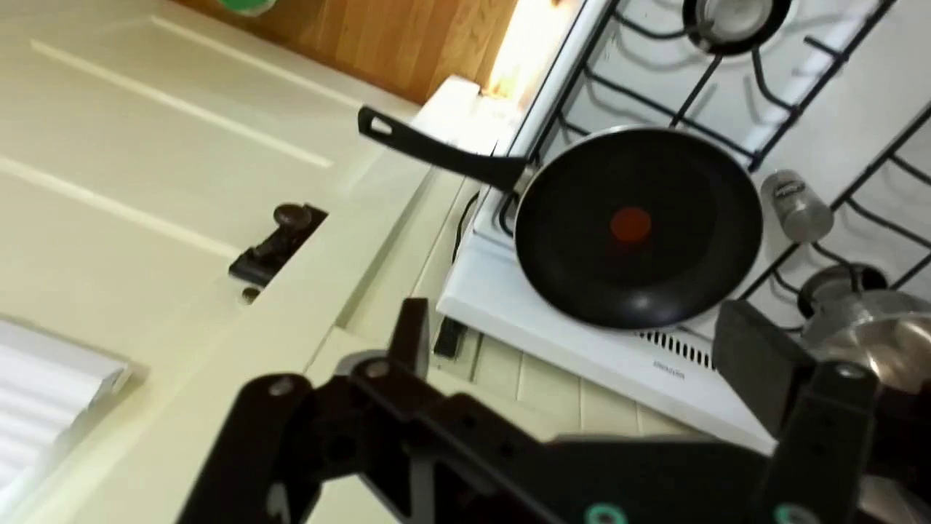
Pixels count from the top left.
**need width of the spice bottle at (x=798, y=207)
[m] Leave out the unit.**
0.047

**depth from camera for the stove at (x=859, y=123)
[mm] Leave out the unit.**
571

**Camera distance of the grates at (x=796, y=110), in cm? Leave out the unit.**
57.5

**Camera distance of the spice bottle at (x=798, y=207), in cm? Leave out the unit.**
53.6

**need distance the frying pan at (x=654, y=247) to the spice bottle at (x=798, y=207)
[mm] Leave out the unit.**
149

